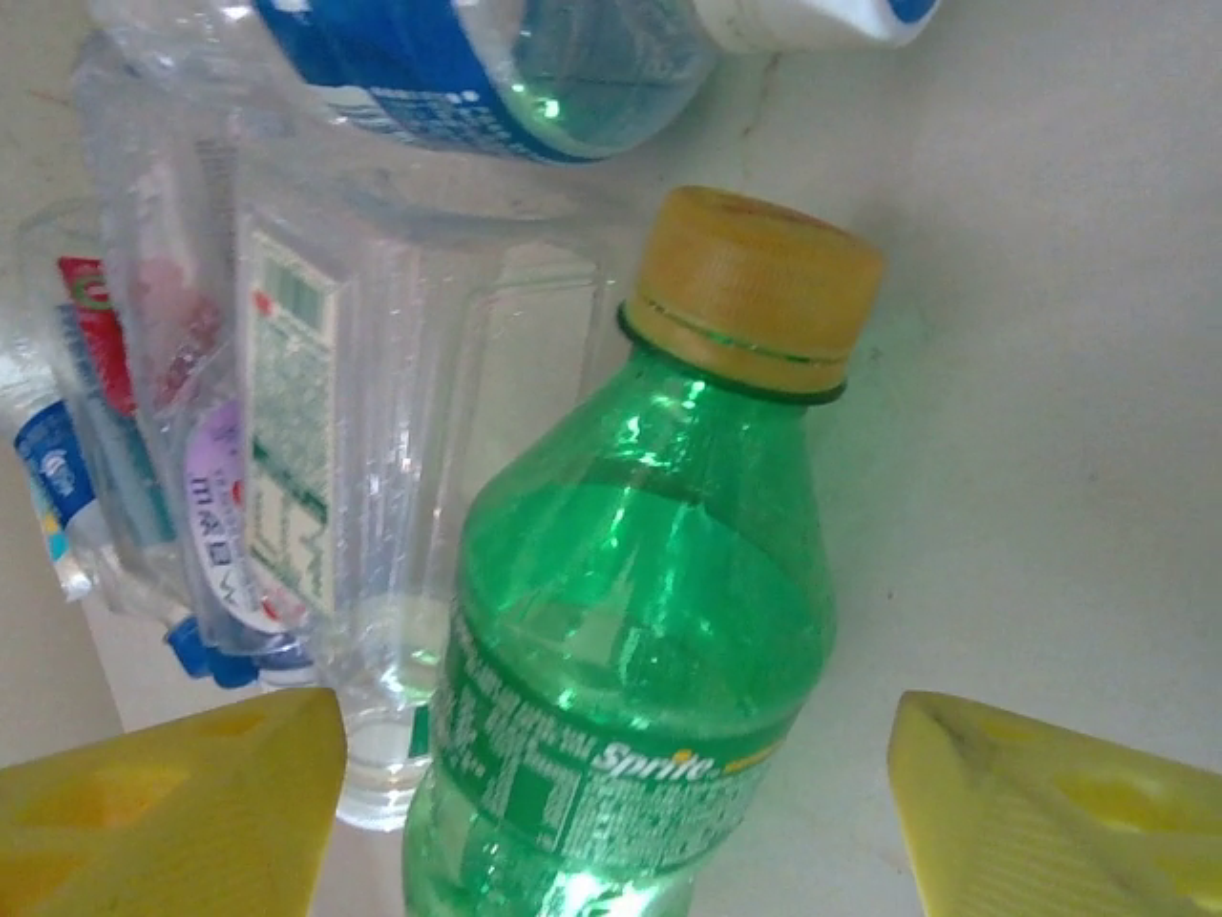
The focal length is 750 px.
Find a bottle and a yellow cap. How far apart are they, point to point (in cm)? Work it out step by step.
Bottle: pixel (642, 625), depth ≈ 9.7 cm
Yellow cap: pixel (753, 291), depth ≈ 8.6 cm
Gap in the image plane ≈ 4.3 cm
Depth gap = 9.7 - 8.6 = 1.1 cm
Total distance = sqrt(gap in the image plane^2 + depth gap^2) = sqrt(4.3^2 + 1.1^2) = 4.4 cm
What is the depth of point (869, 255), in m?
0.091
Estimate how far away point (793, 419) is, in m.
0.099
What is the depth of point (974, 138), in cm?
10.6
